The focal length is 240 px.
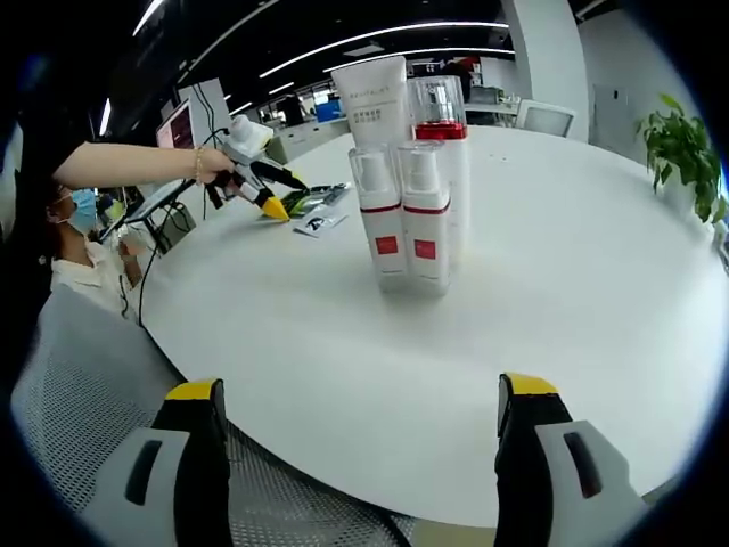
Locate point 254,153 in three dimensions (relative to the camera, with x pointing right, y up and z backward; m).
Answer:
(-0.178, 0.203, -0.339)

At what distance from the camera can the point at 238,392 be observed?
0.16m

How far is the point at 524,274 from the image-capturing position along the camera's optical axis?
189mm

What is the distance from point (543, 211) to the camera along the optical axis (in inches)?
10.08

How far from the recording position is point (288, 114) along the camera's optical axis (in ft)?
12.15

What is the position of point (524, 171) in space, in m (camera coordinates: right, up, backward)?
(0.324, 0.205, -0.366)

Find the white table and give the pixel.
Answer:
(592, 274)

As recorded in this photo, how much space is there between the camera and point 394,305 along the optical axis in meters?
0.20

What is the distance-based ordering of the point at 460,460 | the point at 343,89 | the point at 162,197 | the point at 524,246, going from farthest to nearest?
the point at 162,197, the point at 524,246, the point at 343,89, the point at 460,460

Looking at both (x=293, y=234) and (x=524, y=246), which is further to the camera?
(x=293, y=234)

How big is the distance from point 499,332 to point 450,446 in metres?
0.09

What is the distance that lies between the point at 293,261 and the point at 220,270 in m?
0.13

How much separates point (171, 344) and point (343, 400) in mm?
231

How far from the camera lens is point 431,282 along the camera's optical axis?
18.2 centimetres

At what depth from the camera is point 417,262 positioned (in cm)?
17.4

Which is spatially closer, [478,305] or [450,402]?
[450,402]

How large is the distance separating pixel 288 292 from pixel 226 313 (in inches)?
3.19

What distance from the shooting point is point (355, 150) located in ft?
0.48
